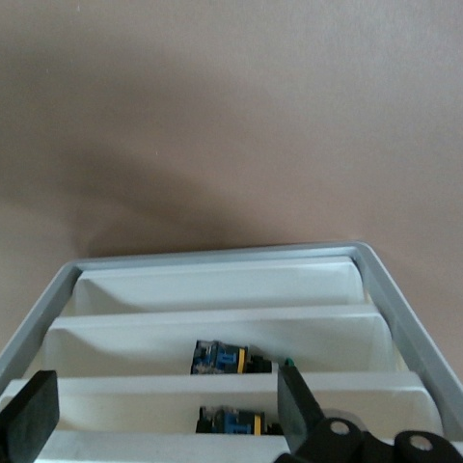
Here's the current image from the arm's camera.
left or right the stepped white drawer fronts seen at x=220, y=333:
right
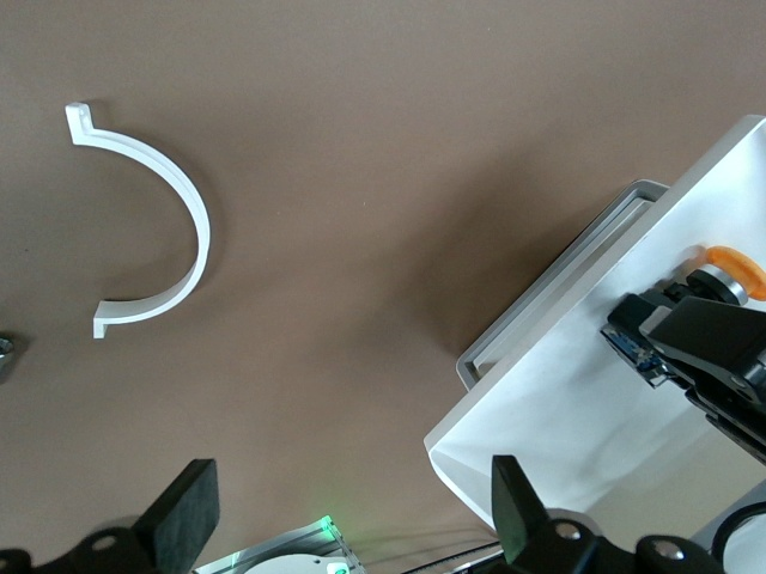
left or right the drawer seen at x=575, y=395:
right
